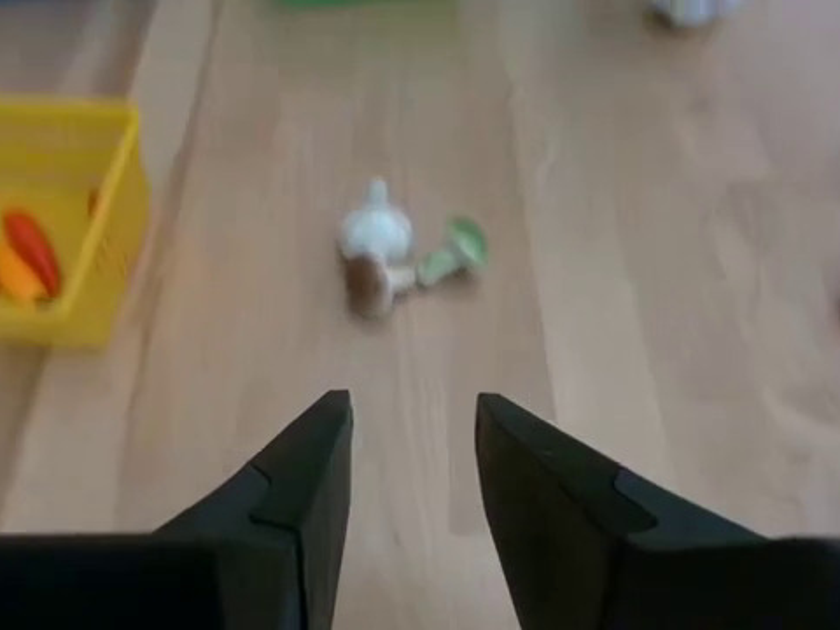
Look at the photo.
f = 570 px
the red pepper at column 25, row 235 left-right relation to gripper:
Left
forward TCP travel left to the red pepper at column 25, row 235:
18 cm
